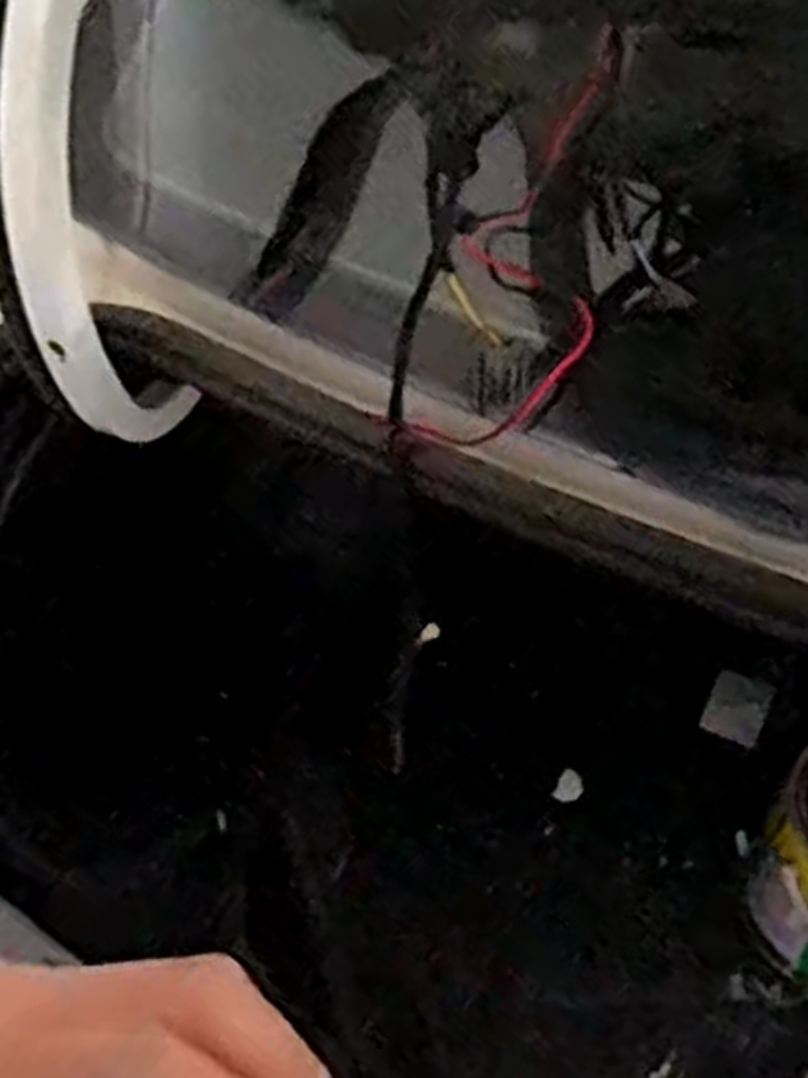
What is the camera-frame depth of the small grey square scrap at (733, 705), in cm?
108.1
